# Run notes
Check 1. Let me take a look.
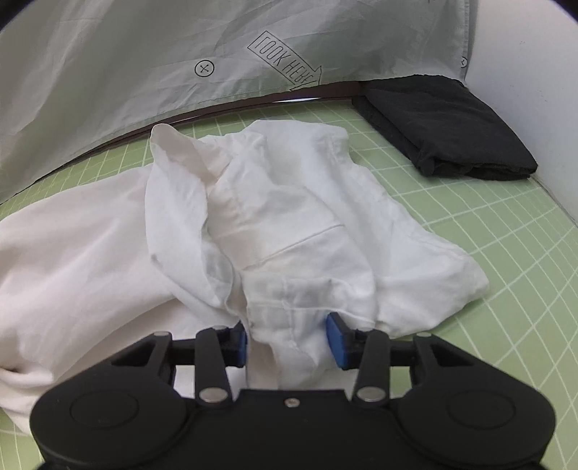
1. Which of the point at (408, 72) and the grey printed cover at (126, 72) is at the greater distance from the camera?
The point at (408, 72).
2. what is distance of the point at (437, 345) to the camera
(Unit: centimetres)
7.8 cm.
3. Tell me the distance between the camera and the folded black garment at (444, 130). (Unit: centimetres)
30.5 cm.
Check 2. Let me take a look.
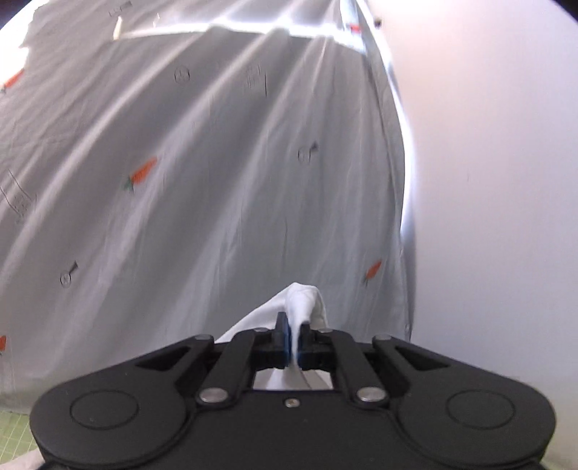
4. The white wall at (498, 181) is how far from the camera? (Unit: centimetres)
32.0 cm.
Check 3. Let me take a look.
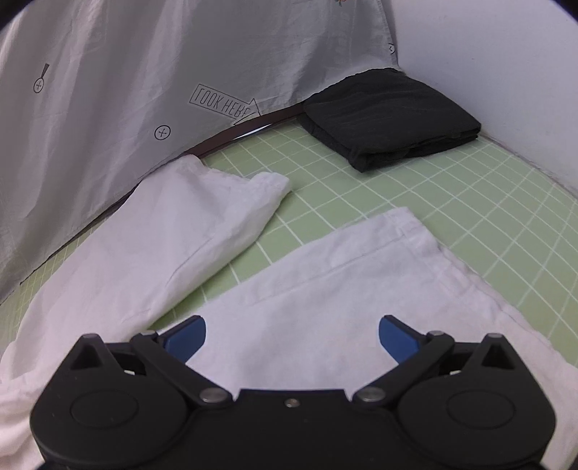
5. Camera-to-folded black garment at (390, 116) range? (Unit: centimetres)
36.3 cm.
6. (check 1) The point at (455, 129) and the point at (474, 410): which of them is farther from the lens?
The point at (455, 129).
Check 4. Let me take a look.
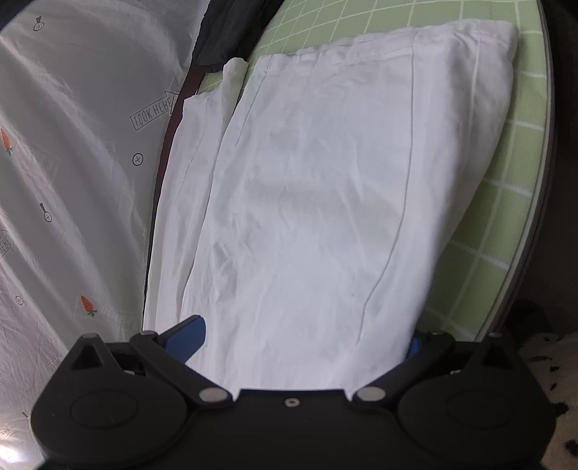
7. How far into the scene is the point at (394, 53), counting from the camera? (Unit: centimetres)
14.7 cm.
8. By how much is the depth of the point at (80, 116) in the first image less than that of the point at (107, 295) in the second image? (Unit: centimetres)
9.2 cm.
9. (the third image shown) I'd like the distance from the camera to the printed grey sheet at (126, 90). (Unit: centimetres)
34.4 cm.
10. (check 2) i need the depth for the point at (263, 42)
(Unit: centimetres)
40.2 cm.
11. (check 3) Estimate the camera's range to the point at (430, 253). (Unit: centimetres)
23.6 cm.
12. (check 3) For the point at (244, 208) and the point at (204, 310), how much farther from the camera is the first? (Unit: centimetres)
7.8 cm.
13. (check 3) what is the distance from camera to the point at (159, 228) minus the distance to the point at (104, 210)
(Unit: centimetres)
-9.8 cm.
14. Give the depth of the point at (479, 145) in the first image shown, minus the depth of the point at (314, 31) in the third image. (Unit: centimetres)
-8.3 cm.
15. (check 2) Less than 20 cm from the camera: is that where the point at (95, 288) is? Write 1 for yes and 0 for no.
0
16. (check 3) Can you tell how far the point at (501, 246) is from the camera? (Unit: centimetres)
22.8 cm.
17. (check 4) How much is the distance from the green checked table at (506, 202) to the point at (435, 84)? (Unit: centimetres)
7.4 cm.
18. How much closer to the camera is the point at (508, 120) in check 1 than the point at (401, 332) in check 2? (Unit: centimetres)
20.8 cm.
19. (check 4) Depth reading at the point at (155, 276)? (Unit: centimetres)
54.1 cm.
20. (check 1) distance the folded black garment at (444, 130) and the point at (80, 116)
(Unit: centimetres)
55.5 cm.
